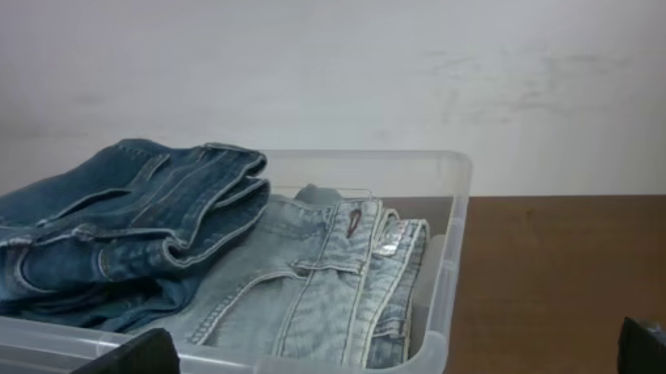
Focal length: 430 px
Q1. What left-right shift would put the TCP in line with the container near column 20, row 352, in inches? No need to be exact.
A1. 7 in to the left

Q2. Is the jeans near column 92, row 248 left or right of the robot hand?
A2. left

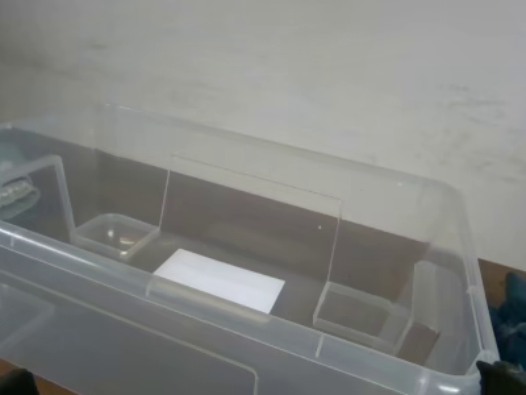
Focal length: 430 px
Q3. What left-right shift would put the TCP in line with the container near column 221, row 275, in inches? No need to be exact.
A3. 1 in to the left

